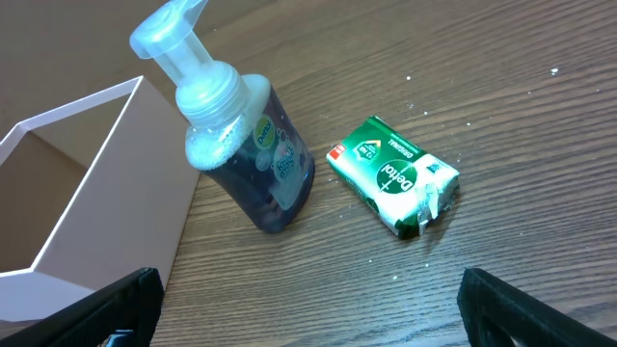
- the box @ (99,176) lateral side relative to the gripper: left
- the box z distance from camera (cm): 22
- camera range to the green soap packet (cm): 21
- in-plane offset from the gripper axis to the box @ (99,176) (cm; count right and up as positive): [-14, -2]
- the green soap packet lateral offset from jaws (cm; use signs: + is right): 6
